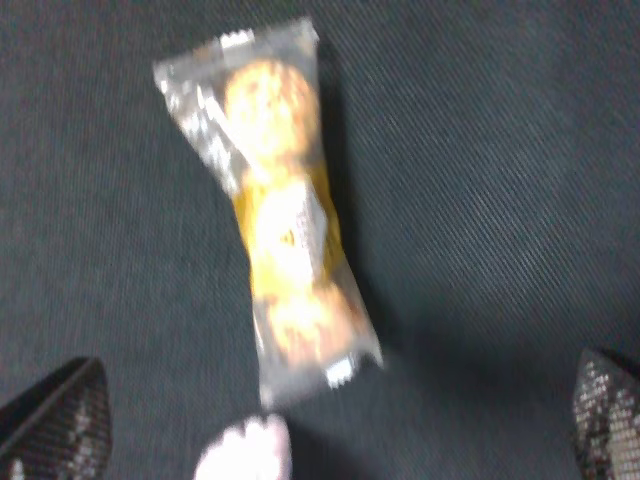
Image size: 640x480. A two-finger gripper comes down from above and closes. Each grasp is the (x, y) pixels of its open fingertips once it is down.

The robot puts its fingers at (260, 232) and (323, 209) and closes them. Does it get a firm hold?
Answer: No

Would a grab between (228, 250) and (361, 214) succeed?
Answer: Yes

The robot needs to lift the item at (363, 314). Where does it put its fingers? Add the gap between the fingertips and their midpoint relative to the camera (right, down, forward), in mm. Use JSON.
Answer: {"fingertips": [[221, 237], [363, 203]], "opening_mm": 58, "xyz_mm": [-12, -8, 241]}

